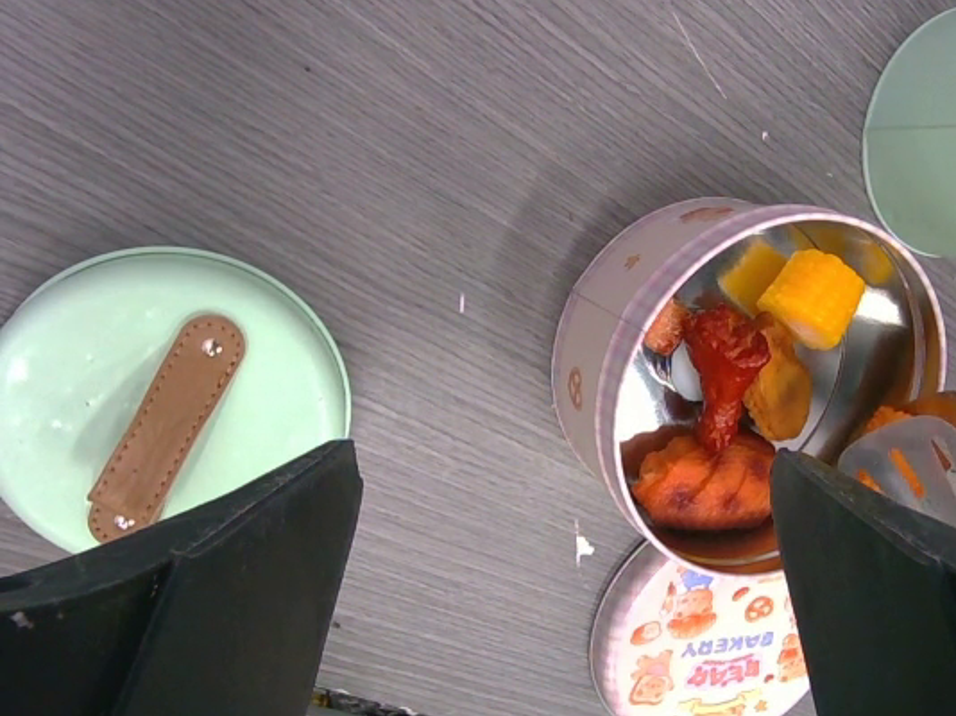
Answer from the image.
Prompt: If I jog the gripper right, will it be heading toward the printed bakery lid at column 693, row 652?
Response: Yes

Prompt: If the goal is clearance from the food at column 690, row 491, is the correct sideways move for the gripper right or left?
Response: Left

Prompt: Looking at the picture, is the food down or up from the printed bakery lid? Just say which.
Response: Up

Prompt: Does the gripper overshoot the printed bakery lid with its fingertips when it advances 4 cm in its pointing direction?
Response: Yes

